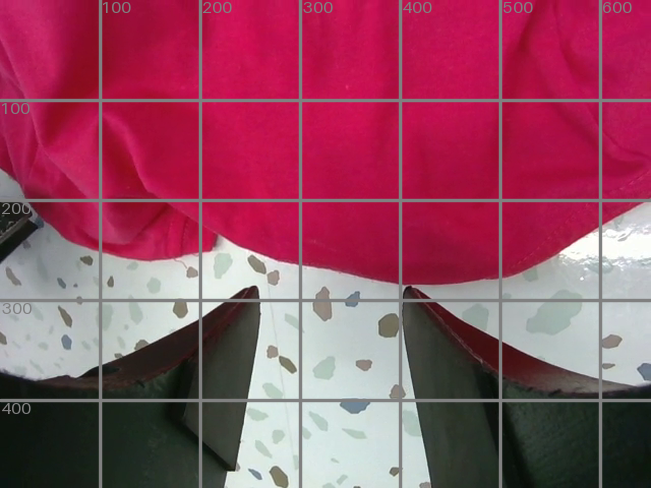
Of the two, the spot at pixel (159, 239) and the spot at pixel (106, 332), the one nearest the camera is the spot at pixel (159, 239).
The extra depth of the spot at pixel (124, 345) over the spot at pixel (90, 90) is 12.5 centimetres.
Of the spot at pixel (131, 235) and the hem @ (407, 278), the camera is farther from the spot at pixel (131, 235).
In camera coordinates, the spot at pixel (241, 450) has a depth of 29.1 centimetres.
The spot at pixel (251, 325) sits 13.5 centimetres from the camera.
